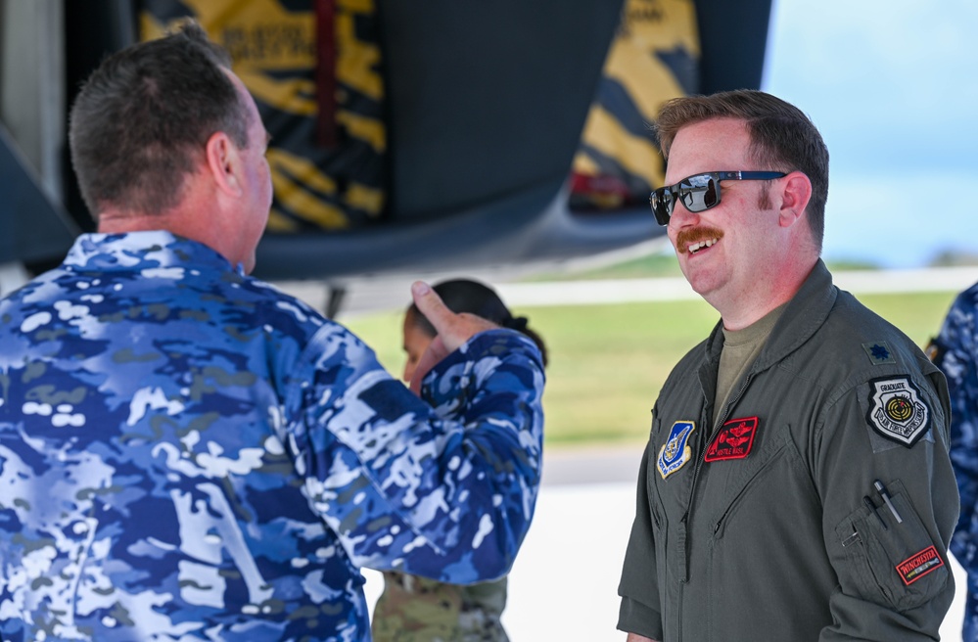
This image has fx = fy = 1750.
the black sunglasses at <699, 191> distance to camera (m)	2.12
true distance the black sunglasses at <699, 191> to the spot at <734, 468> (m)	0.34
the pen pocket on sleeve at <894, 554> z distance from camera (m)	1.91
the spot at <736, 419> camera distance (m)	2.08
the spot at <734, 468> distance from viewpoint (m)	2.05
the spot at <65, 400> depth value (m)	1.87
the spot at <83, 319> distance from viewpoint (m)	1.90
